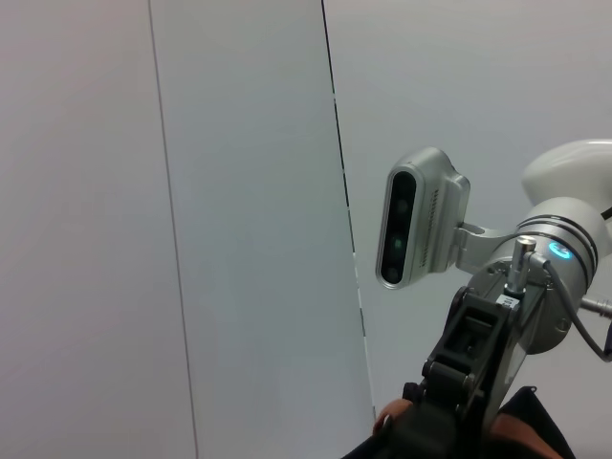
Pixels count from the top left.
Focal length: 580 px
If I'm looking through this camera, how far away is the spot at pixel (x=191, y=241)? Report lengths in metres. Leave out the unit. 0.567
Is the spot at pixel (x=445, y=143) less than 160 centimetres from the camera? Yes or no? Yes
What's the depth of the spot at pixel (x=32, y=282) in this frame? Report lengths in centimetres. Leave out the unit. 41.7
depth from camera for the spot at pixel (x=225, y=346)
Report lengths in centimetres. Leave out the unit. 59.1
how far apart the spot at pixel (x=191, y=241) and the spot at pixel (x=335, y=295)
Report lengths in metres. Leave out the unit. 0.301
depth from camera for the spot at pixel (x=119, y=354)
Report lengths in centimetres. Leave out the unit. 47.5
